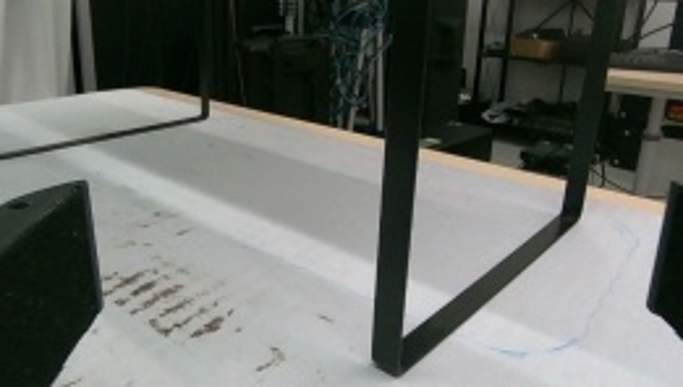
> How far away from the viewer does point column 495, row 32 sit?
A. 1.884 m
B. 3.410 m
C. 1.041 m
B. 3.410 m
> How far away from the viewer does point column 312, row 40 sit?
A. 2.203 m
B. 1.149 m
A. 2.203 m
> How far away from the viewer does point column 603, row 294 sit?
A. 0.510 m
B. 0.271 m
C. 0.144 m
B. 0.271 m
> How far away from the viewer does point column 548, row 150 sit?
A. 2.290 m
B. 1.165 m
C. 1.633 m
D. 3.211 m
C. 1.633 m
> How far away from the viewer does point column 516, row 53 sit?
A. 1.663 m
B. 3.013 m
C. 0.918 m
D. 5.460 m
B. 3.013 m
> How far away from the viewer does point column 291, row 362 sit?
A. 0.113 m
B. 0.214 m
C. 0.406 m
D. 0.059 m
B. 0.214 m
